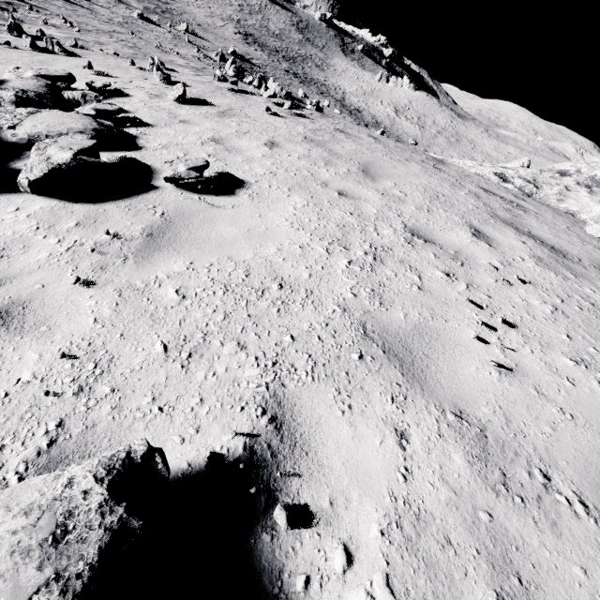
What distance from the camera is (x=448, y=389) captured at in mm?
2162

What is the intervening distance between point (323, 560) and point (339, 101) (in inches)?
2413

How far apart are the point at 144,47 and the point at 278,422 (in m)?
29.2

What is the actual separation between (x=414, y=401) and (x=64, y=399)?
2.17 metres

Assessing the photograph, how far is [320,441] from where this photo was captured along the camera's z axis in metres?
1.76

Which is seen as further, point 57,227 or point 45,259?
point 57,227

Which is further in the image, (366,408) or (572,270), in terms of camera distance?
(572,270)

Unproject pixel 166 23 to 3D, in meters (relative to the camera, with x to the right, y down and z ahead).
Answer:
(-18.49, -38.22, 41.53)

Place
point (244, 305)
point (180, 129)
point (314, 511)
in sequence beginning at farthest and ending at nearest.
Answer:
point (180, 129)
point (244, 305)
point (314, 511)

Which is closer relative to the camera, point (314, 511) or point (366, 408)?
point (314, 511)

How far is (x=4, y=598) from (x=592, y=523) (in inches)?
103

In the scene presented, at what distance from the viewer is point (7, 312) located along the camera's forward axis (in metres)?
2.14

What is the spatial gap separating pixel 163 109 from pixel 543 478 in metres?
8.84

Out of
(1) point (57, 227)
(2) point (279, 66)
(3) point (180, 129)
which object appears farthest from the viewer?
(2) point (279, 66)

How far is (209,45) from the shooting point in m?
42.0

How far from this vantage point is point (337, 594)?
1278 millimetres

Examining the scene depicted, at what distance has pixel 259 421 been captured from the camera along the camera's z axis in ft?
5.89

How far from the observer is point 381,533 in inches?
57.5

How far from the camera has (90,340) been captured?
2055 mm

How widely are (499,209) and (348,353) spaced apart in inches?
201

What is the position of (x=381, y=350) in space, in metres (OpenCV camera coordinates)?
(0.64, 0.39, 2.36)

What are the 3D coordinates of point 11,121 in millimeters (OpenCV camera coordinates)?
(-4170, -2584, 4340)

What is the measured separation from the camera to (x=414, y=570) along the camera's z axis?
1374 millimetres
